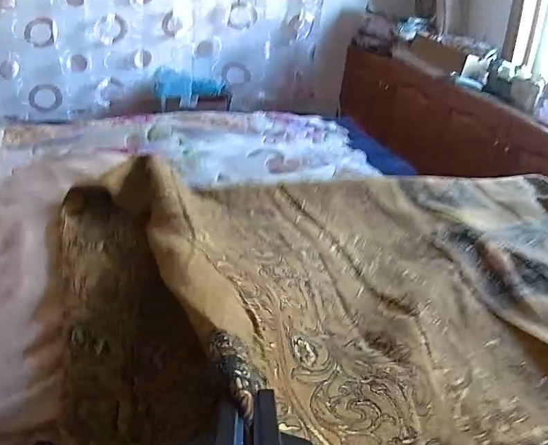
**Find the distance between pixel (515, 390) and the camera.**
20.2 cm

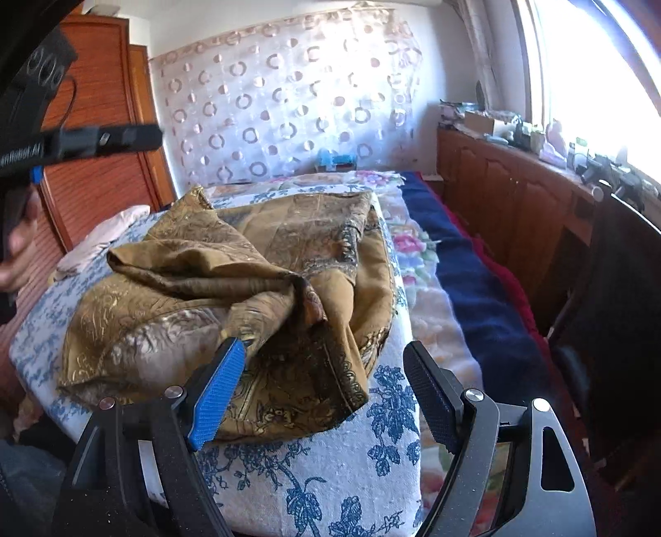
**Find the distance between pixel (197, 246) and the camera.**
23.1 cm

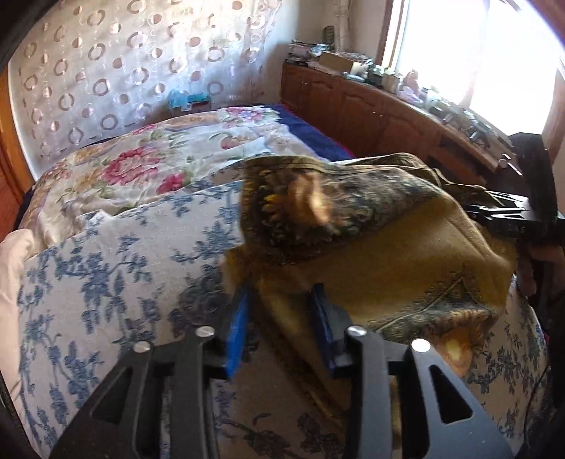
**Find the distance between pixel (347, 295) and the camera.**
11.7 cm

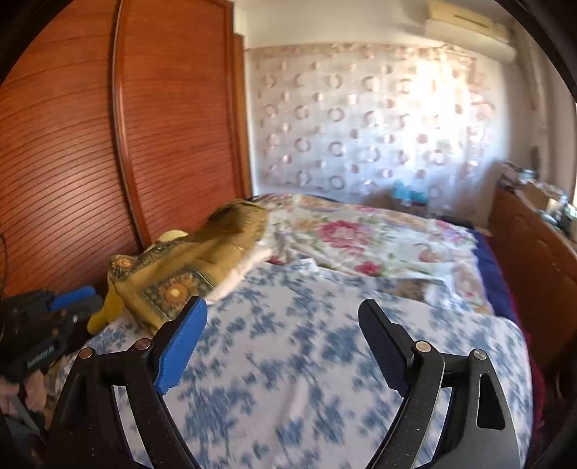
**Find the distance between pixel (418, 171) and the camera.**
159.4 cm

